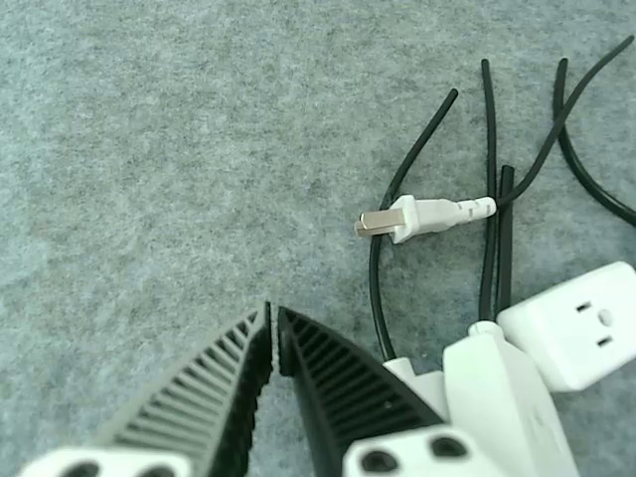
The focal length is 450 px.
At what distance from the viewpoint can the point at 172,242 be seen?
7.38 inches

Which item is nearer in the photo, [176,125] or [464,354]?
[464,354]

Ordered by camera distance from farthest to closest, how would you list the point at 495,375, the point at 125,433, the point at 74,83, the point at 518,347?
1. the point at 74,83
2. the point at 518,347
3. the point at 495,375
4. the point at 125,433

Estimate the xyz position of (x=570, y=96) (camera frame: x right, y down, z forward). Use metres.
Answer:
(0.119, -0.067, 0.211)

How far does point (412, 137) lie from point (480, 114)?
3.5cm

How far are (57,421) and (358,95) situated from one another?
0.18 metres

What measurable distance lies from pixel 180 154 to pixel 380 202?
3.65 inches

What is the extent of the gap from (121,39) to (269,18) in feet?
0.25

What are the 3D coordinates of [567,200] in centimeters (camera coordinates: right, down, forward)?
(10.8, -1.7, 19.3)

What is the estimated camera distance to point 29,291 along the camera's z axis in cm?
18.0

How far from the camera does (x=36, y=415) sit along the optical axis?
0.16 m

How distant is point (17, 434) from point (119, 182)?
0.10 m

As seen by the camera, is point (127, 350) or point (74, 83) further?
point (74, 83)

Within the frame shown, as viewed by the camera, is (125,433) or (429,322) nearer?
(125,433)

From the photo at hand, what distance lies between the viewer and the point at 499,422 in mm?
114

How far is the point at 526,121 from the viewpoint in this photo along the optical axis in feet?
0.69

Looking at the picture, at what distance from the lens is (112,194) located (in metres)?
0.20

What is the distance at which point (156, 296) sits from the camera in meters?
0.18

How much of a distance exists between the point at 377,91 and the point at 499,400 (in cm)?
15.2

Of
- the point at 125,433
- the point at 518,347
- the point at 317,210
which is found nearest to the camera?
the point at 125,433

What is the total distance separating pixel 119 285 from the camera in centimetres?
18.1

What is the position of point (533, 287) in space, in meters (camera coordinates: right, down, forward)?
(0.086, 0.019, 0.178)

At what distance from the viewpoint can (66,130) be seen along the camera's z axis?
0.21m
